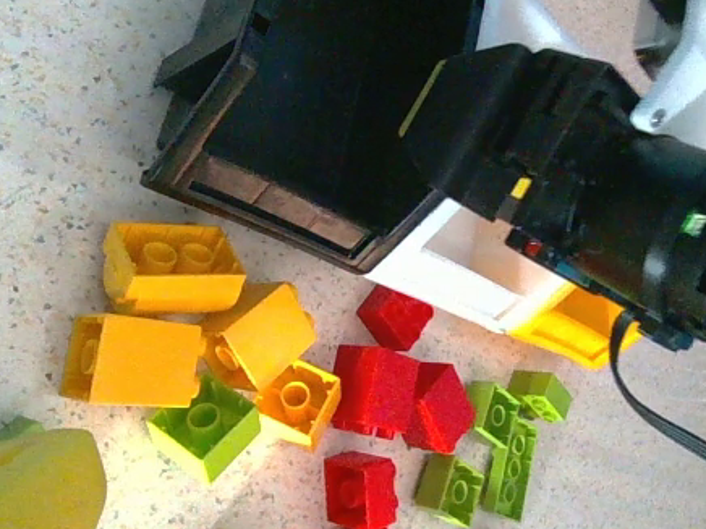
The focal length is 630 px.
If the robot grabbed at the view's centre and missed the block at (127, 361), on which side of the block at (127, 361) did that attempt land, left or right?
a: right b: left
a
With the camera held level facing south, which way from centre lies the block at (127, 361), east or west?
a: east b: west
a
